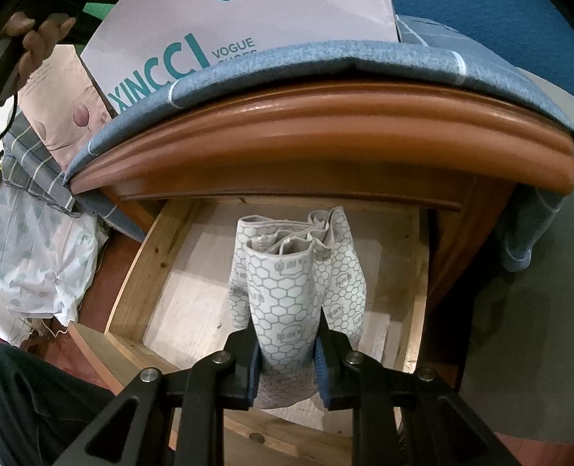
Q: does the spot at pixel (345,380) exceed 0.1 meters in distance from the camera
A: nope
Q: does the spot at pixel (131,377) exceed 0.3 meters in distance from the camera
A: nope
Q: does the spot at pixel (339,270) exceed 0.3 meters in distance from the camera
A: nope
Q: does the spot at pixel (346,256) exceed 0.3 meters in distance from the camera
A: nope
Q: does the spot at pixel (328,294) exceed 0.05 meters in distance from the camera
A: yep
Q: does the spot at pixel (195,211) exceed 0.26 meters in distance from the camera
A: yep
